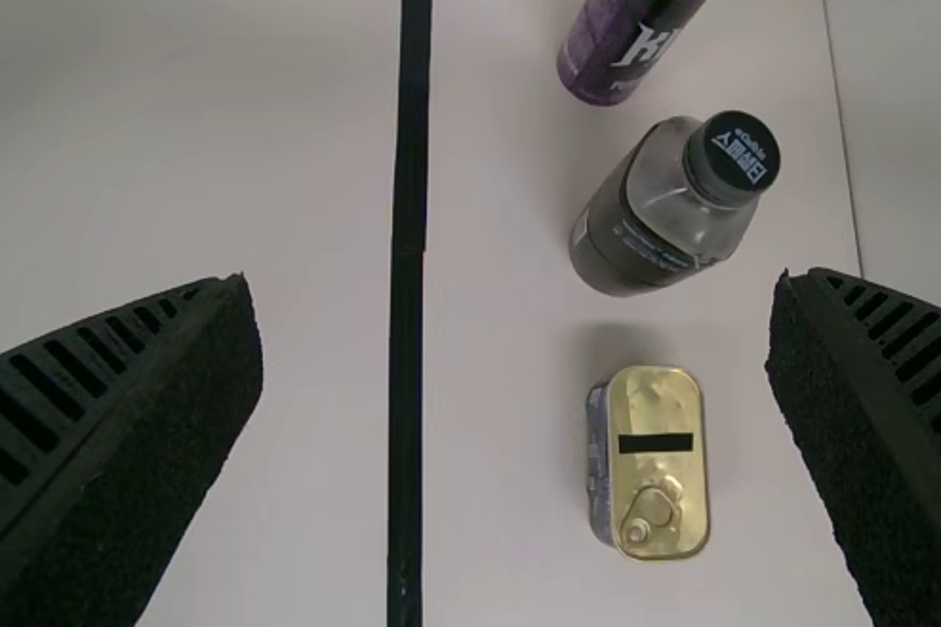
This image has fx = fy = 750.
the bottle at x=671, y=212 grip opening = 6.9 cm
